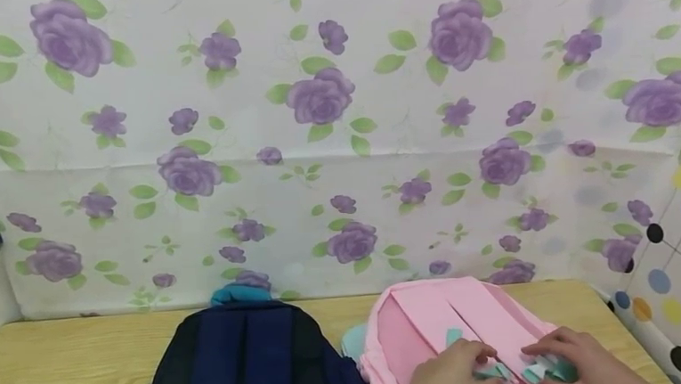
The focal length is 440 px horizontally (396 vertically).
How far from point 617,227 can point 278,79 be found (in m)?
0.588

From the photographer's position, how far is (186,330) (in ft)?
2.022

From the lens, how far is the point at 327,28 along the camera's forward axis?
53.6 cm

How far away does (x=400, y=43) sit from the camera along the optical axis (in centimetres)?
55.4

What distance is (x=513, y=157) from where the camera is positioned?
0.664 metres

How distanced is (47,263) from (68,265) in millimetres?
29

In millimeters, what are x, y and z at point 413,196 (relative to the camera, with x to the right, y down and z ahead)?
(112, 8, 671)

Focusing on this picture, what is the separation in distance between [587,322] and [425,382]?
0.374m

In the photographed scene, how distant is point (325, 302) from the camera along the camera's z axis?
73.9 cm

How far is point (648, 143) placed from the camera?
2.079 ft

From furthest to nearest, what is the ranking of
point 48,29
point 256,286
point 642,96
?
point 256,286
point 642,96
point 48,29

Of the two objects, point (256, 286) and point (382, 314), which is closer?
point (382, 314)

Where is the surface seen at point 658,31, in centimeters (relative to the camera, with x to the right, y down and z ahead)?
(40.4, -22.5, 58.2)

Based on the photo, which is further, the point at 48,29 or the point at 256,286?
the point at 256,286

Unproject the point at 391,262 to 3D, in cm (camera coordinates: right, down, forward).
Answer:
(8.7, 13.3, 74.0)

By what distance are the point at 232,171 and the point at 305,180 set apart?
0.346 ft

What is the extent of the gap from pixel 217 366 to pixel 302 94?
1.359 feet

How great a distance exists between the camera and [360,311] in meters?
0.701

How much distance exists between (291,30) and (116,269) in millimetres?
475

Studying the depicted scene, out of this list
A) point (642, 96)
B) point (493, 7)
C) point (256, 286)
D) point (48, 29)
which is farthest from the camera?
point (256, 286)

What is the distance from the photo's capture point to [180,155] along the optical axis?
1.947 feet

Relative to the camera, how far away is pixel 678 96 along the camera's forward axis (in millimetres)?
590

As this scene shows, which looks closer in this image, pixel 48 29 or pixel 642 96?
pixel 48 29
